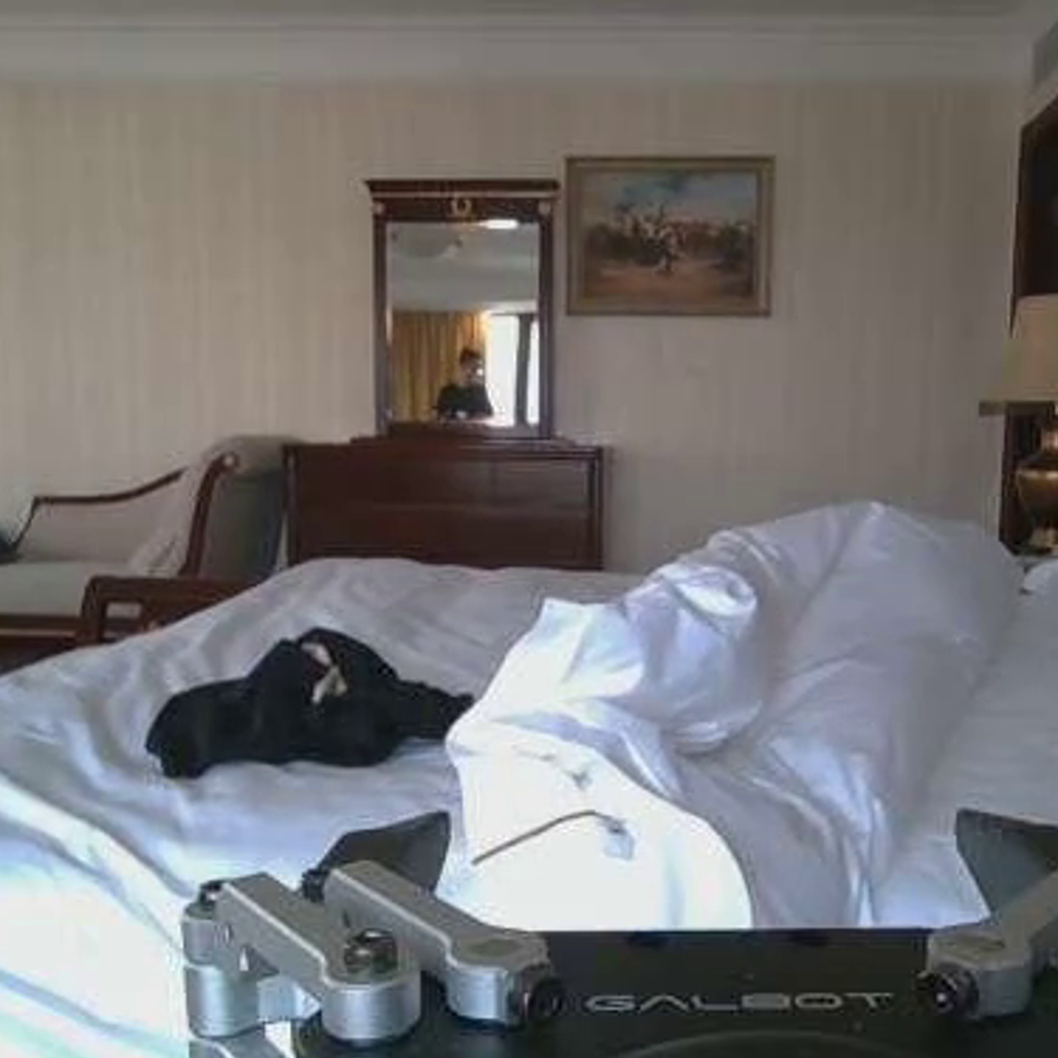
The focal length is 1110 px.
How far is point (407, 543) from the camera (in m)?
4.046
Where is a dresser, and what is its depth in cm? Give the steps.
Pixel: (435, 500)
Edge pixels: (288, 497), (601, 504)
Apparent size = sqrt((601 - 288)**2 + (504 - 497)**2) = 313 px
True size ~ 114.5 cm
Depth = focal length * true size / apparent size = 1110 * 114.5 / 313 = 406.1 cm
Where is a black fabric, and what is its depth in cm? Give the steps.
Pixel: (317, 703)
Edge pixels: (165, 707), (444, 692)
Apparent size = sqrt((444 - 165)**2 + (707 - 692)**2) = 279 px
True size ~ 30.5 cm
Depth = focal length * true size / apparent size = 1110 * 30.5 / 279 = 121.3 cm
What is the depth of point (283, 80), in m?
4.333
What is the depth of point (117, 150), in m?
4.384
